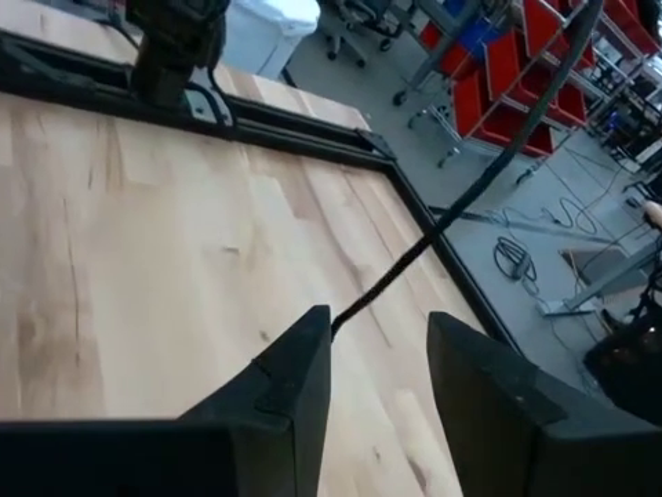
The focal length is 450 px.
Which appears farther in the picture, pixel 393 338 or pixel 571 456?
pixel 393 338

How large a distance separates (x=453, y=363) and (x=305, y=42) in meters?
3.53

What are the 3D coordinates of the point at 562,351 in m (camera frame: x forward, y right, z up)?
(2.280, 1.202, -0.535)

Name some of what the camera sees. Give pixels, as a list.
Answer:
- wire [448,221]

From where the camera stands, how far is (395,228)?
2.024 ft

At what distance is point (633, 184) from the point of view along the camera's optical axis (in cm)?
460.8

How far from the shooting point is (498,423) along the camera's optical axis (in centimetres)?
6.8

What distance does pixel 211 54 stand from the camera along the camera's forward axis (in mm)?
449

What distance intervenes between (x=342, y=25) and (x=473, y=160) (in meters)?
1.47

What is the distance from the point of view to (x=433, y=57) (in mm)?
3255

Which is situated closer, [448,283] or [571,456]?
[571,456]

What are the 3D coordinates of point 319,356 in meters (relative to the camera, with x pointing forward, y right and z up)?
(0.081, -0.002, -0.020)

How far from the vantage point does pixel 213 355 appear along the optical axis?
342 millimetres

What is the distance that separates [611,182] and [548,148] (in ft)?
7.05

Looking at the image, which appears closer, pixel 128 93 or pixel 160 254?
pixel 160 254

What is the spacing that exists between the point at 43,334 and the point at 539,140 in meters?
3.77

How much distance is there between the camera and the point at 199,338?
0.34m

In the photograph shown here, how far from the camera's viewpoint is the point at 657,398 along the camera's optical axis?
207.6cm
